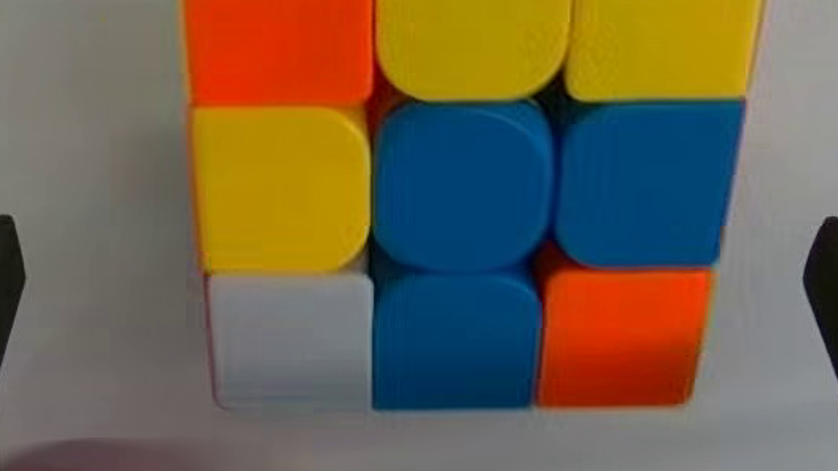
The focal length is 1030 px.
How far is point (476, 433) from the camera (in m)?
0.237
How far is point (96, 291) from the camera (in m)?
0.216
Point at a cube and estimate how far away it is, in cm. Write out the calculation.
Location: (466, 137)
Endpoints: (376, 187), (552, 187)
Span in pixels = 552 − 376 = 176 px
Actual span ≈ 2.4 cm
Distance = focal length × actual span ÷ span in pixels = 1030 × 2.4 ÷ 176 = 14.0 cm
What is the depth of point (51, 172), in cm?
20.7
